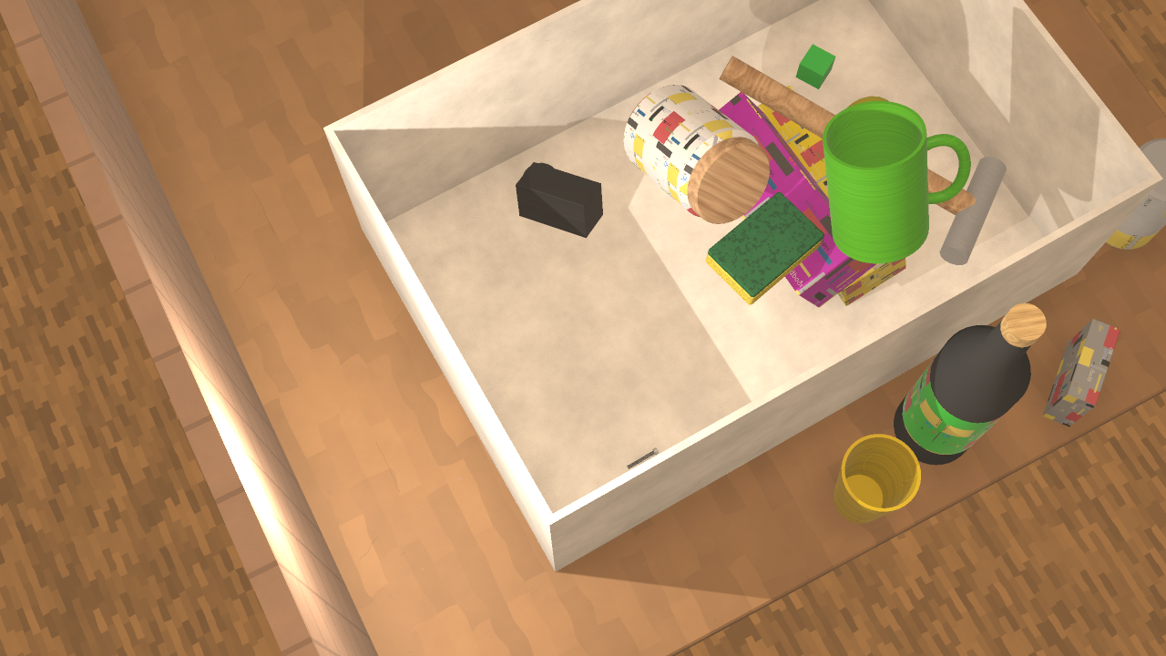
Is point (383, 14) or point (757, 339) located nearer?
point (757, 339)

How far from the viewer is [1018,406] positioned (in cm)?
134.3

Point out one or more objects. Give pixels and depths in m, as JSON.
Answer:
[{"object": "mug", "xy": [885, 195], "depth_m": 1.133}, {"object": "jar", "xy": [696, 154], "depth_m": 1.184}]

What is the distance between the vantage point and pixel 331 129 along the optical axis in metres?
1.199

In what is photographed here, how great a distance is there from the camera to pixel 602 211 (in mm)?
1354

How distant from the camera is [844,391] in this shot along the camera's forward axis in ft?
4.158

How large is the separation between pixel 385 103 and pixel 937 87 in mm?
595

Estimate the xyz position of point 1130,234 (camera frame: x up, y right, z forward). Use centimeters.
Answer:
(9.2, 53.7, 136.1)

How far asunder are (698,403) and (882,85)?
402mm

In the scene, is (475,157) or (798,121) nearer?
(798,121)

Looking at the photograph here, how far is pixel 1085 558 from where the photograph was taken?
2.216m

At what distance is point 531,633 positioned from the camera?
1272 millimetres

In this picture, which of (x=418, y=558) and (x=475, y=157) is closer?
(x=418, y=558)

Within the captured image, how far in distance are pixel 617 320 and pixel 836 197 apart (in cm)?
29.2

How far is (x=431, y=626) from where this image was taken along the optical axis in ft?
4.183

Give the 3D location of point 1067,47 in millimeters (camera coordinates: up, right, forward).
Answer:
(298, 515, 1475)

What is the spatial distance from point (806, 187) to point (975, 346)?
8.90 inches

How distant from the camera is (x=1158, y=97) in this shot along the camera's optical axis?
8.171 feet
